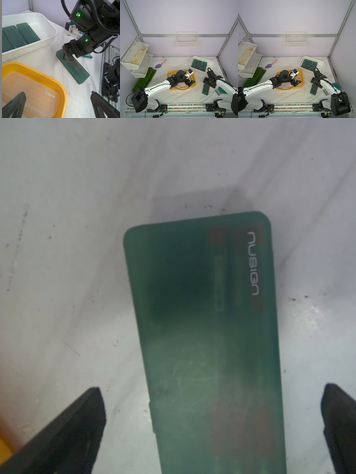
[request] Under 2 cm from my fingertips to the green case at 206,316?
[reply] no
